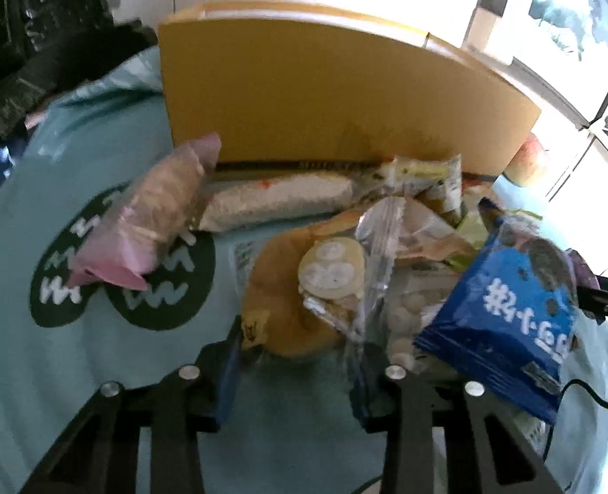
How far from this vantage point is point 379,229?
109 millimetres

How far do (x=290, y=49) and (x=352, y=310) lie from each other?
13.5 cm

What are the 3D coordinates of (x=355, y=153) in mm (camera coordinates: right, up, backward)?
(39, 69, -193)

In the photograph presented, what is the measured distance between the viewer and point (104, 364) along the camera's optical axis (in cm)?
10.6

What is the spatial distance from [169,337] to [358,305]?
0.098 metres

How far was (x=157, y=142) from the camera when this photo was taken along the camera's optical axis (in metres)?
0.205

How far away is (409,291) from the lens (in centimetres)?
13.7

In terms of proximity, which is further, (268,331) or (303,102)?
(303,102)

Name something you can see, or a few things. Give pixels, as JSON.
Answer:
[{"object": "clear-wrapped golden bread bun", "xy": [291, 298]}]

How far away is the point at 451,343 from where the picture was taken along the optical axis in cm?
9.6

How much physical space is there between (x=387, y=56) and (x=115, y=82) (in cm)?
26.6

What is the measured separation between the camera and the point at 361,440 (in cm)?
10.8

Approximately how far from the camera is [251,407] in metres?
0.112

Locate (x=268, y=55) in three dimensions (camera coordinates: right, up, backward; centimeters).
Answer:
(-1.8, 10.5, -12.1)

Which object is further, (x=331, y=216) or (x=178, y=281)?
(x=331, y=216)

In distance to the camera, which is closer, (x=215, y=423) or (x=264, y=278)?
(x=215, y=423)

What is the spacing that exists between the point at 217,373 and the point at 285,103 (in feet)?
0.487

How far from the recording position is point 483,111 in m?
0.165
